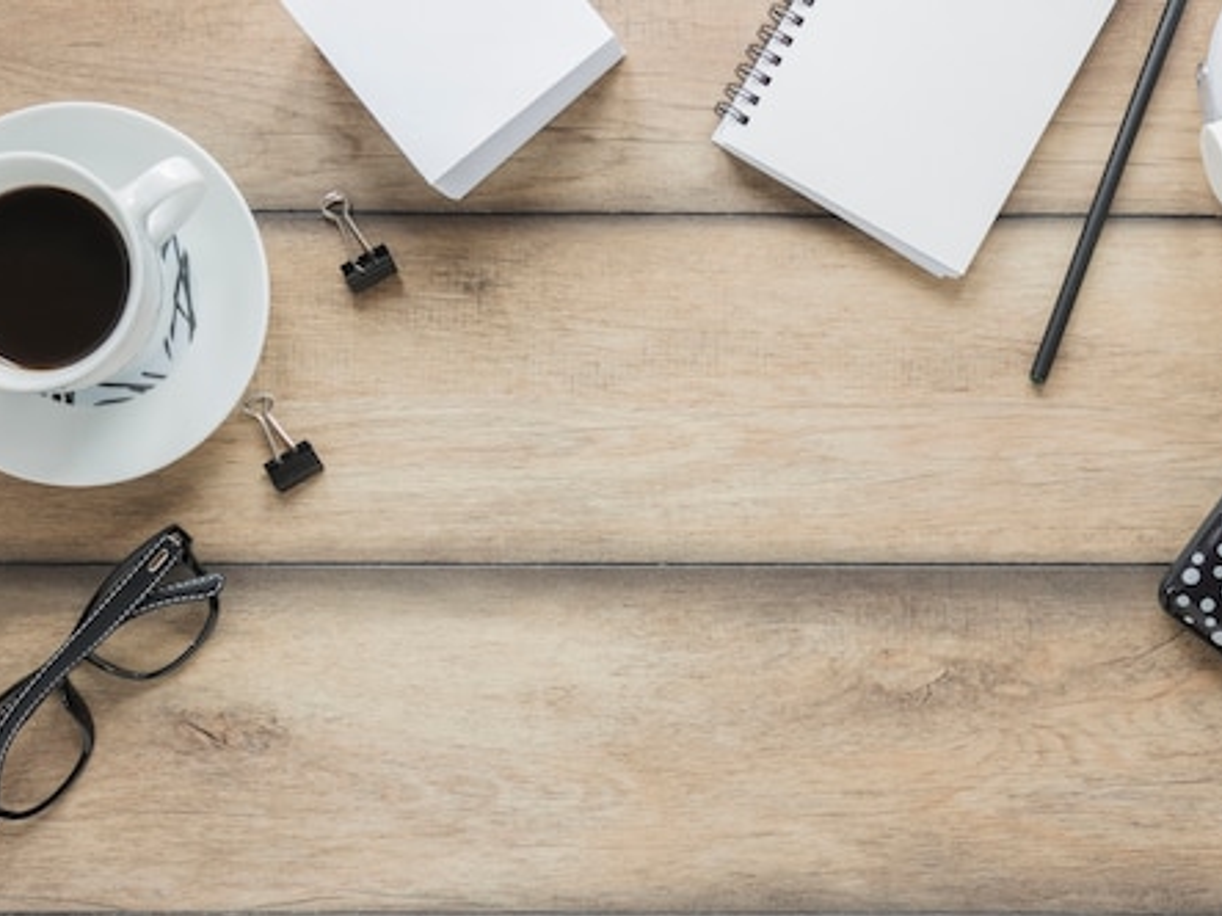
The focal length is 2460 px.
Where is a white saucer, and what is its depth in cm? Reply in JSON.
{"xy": [150, 412], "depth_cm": 91.8}
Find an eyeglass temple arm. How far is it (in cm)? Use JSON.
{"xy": [48, 680], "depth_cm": 93.1}
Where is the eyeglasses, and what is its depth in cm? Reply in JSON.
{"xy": [108, 644], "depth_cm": 95.8}
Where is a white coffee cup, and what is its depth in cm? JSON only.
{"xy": [45, 269], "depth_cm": 88.3}
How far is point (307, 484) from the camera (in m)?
0.953
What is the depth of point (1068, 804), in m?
0.955
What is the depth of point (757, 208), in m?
0.958
